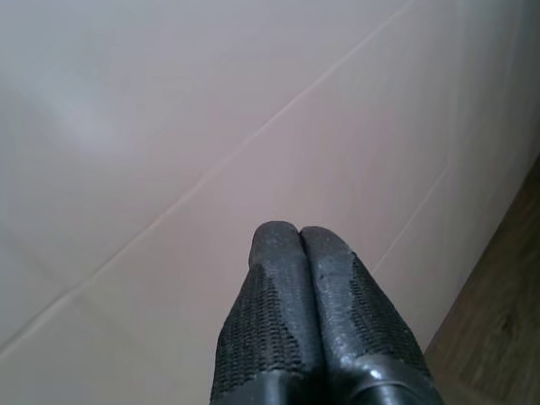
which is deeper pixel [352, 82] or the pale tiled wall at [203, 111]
It would be pixel [352, 82].

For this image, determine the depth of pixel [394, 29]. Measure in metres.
Looks like 0.287 metres.

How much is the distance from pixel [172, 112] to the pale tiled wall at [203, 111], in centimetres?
Best guess: 1.7 centimetres.

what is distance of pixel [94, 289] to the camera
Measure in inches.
It's roughly 7.0 inches from the lens.

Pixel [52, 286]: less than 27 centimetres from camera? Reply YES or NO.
YES.

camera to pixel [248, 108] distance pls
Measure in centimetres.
Approximately 20.4 centimetres.

